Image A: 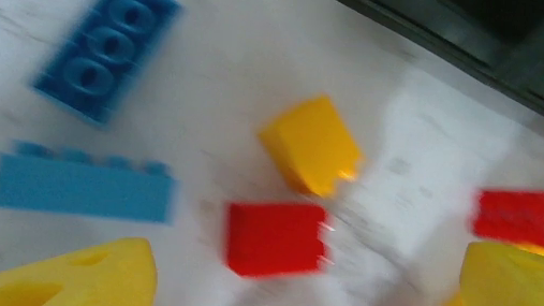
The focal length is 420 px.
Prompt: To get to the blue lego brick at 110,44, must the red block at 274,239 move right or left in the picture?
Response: left

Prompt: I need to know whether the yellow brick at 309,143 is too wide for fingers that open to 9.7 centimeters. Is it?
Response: no

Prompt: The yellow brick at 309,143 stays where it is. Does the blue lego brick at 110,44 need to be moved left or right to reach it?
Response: right

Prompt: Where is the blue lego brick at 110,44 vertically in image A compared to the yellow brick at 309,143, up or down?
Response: up

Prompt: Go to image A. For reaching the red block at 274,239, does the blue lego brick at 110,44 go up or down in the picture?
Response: down

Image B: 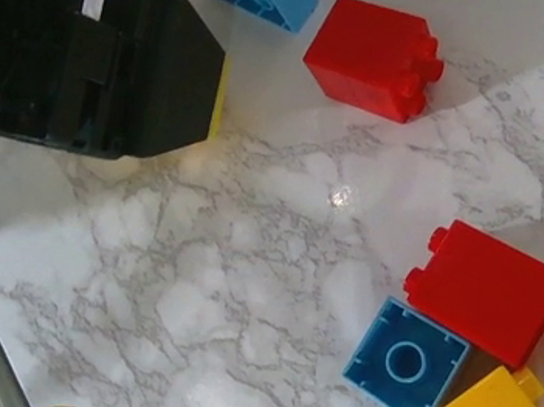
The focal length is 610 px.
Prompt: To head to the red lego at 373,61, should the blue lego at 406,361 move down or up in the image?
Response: up

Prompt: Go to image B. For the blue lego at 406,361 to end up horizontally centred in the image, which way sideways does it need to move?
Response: left

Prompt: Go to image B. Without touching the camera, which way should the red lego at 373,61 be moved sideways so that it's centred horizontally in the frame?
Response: left

